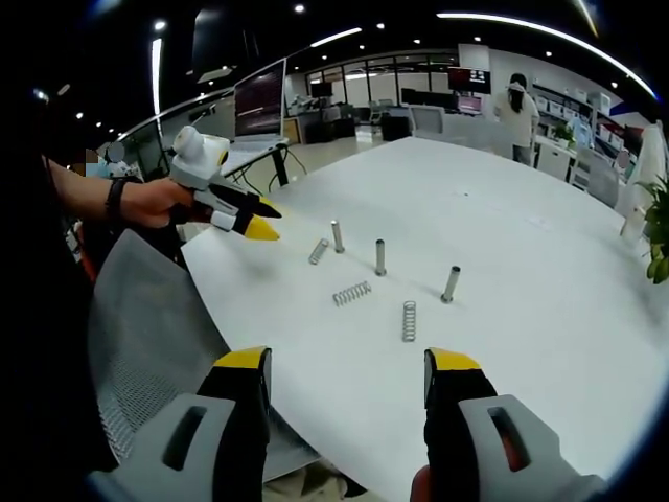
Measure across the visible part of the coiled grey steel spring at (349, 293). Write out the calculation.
Physical span: about 5.4 cm
Edges: (335, 300), (370, 285)
Apparent span = sqrt((370 - 335)^2 + (300 - 285)^2) = 38 px
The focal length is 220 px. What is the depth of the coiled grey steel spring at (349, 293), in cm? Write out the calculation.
Distance = focal length * physical span / apparent span = 220 * 5.4 / 38 = 31.3 cm
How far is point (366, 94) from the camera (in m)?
4.681
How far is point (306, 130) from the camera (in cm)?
450.6
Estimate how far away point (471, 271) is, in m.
0.303
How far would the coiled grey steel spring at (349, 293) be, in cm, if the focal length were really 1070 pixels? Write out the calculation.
Distance = focal length * physical span / apparent span = 1070 * 5.4 / 38 = 152.1 cm
